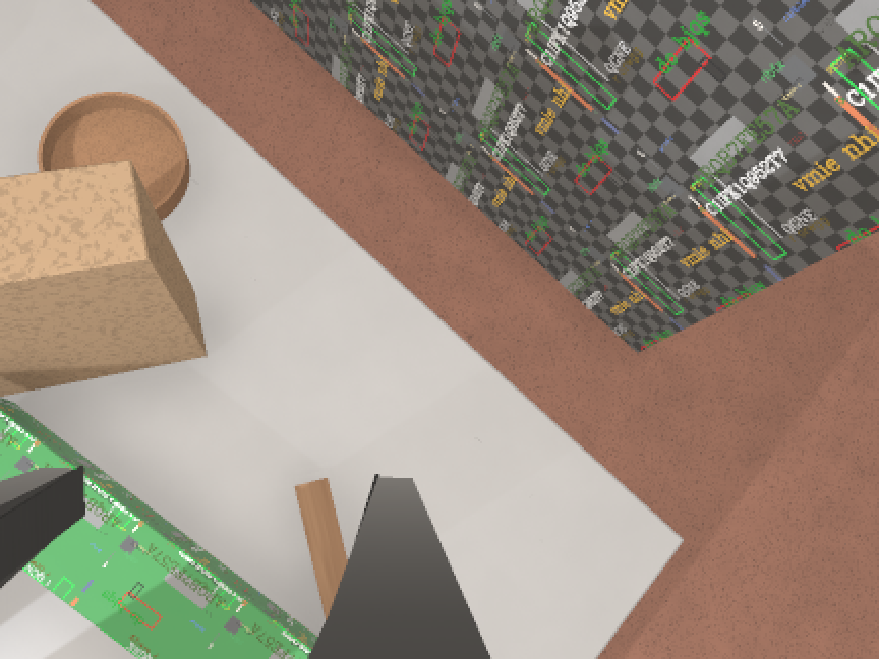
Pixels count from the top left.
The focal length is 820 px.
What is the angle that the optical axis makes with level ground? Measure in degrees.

74°

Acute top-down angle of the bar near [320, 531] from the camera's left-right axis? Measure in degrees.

75°

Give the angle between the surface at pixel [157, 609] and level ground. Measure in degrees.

0°

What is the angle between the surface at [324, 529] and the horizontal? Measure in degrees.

0°

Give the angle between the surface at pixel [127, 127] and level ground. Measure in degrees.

0°

